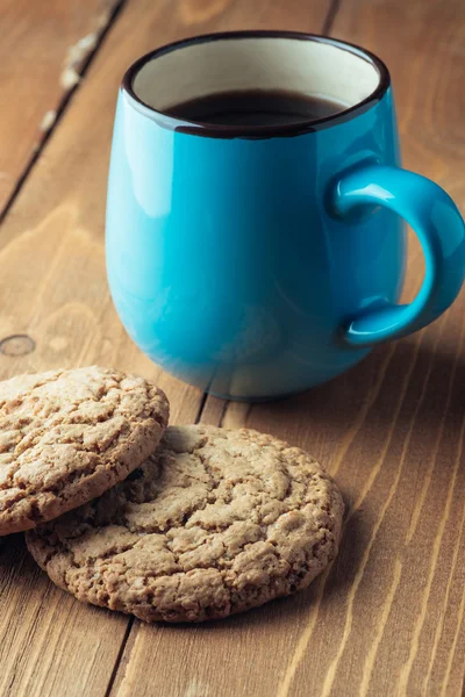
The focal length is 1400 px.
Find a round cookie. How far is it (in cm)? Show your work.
Pixel: (199, 530)
Edge pixels: (41, 565), (338, 497)
Size in pixels = √((338 − 41)² + (565 − 497)²) = 305 px
Physical size ≈ 8.2 cm
Distance = focal length × physical size / size in pixels = 1400 × 8.2 / 305 = 37.6 cm
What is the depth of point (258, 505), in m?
0.381
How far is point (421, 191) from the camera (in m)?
0.380
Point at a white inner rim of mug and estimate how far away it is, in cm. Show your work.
Pixel: (256, 70)
Edge pixels: (135, 77), (377, 70)
Size in pixels = √((377 − 135)² + (77 − 70)²) = 242 px
Physical size ≈ 7.7 cm
Distance = focal length × physical size / size in pixels = 1400 × 7.7 / 242 = 44.5 cm
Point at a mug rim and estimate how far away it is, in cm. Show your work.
Pixel: (254, 129)
Edge pixels: (123, 92), (388, 85)
Size in pixels = √((388 − 123)² + (92 − 85)²) = 265 px
Physical size ≈ 7.4 cm
Distance = focal length × physical size / size in pixels = 1400 × 7.4 / 265 = 39.1 cm
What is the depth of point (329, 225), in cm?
39.9
